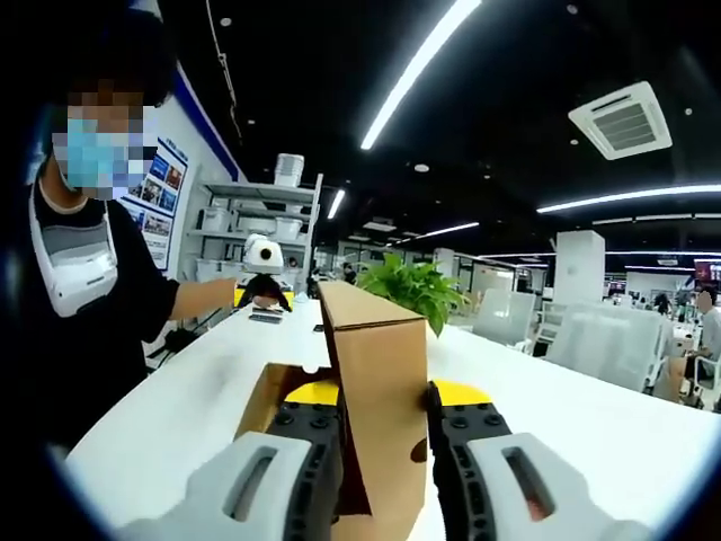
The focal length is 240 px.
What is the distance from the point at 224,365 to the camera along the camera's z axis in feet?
1.499

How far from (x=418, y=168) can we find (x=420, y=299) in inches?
125.97

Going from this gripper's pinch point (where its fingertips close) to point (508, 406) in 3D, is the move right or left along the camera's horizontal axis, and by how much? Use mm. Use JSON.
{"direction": "right", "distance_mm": 280}

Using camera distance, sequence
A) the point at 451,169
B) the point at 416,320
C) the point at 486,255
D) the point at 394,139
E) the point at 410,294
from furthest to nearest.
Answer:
1. the point at 486,255
2. the point at 451,169
3. the point at 394,139
4. the point at 410,294
5. the point at 416,320

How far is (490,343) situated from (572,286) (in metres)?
4.773

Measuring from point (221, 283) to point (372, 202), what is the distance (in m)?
4.567

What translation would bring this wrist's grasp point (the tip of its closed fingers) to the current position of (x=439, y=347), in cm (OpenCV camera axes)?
(23.5, 23.1, 76.3)

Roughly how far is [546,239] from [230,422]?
21.018 ft

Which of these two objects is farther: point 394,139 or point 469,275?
point 469,275

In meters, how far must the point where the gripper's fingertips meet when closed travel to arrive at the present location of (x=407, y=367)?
0.030

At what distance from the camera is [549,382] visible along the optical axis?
1.684 ft

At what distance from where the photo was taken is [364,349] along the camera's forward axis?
0.096 meters

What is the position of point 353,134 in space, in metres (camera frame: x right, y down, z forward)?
(-0.323, -1.852, 2.731)

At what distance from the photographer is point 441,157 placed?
2.966 metres

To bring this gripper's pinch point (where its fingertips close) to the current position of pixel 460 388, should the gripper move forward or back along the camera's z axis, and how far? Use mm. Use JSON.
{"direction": "back", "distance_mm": 32}

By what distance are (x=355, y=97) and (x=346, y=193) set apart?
2.482m

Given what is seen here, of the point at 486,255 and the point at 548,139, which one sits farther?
the point at 486,255

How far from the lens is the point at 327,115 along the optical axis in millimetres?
2364

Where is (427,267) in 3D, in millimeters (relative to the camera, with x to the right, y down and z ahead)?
(157, -24, 741)

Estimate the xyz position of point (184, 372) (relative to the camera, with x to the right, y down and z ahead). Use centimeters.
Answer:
(-42.4, 21.3, 35.8)

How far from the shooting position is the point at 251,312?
106.0cm

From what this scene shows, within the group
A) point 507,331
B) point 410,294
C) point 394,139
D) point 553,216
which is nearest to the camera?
point 410,294

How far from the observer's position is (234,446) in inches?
1.88

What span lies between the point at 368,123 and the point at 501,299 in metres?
2.434

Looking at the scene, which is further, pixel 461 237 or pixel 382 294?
pixel 461 237

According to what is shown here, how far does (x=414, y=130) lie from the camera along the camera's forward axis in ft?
8.226

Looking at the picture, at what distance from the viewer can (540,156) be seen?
7.462ft
